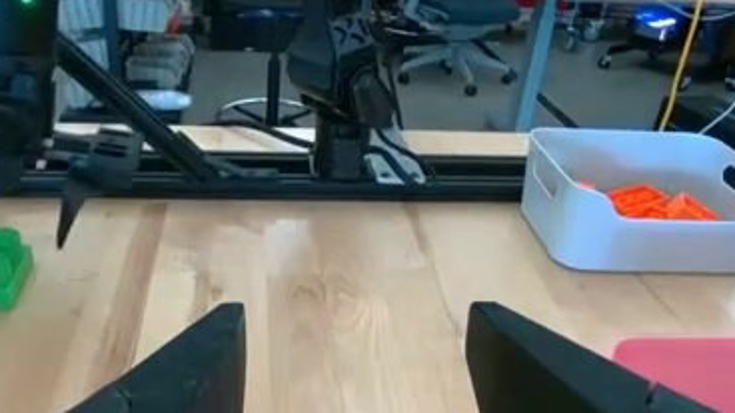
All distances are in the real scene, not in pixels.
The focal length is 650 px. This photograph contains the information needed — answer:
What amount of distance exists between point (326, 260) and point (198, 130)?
0.904 feet

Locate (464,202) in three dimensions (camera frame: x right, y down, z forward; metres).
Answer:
(0.093, -0.004, 0.655)

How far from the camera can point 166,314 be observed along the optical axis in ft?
1.511

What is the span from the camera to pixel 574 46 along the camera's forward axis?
4157 mm

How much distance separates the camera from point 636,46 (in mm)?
3911

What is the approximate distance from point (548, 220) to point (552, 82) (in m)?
3.062

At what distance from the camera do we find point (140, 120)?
57.6 centimetres

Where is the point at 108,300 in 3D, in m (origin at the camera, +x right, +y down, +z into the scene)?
(-0.194, 0.070, 0.467)

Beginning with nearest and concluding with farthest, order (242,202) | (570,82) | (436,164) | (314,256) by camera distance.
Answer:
(314,256) < (242,202) < (436,164) < (570,82)

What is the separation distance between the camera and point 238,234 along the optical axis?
56.3 cm

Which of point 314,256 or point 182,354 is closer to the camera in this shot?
point 182,354

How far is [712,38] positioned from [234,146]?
3.758m

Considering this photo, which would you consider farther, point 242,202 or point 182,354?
point 242,202

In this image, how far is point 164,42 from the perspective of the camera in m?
2.842

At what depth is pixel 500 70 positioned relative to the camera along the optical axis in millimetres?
3578

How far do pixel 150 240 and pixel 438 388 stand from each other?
10.76 inches

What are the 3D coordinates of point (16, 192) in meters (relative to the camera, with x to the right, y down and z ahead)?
(-0.331, -0.013, 0.579)

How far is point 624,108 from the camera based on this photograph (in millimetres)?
3216

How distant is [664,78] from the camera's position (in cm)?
369.8

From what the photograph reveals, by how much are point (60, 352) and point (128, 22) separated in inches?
90.77

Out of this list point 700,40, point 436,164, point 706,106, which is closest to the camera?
point 436,164

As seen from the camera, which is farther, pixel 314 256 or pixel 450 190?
pixel 450 190

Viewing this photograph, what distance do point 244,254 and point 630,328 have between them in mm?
304
